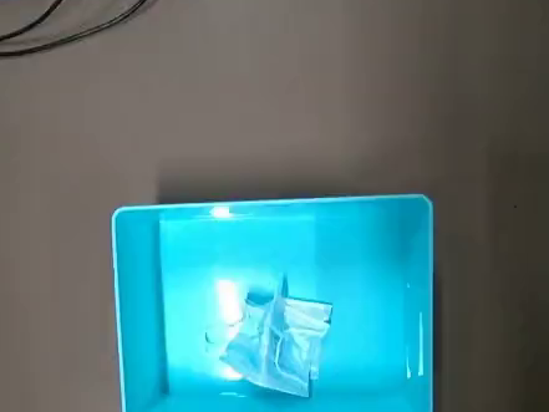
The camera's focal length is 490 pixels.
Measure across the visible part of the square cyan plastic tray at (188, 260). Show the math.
True size ≈ 32.6 cm
Opposite edges: (116, 316), (431, 316)
Size in pixels = 431 − 116 = 315 px
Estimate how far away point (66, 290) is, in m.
0.62
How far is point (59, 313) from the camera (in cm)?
62.2
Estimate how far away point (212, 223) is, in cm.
59.1
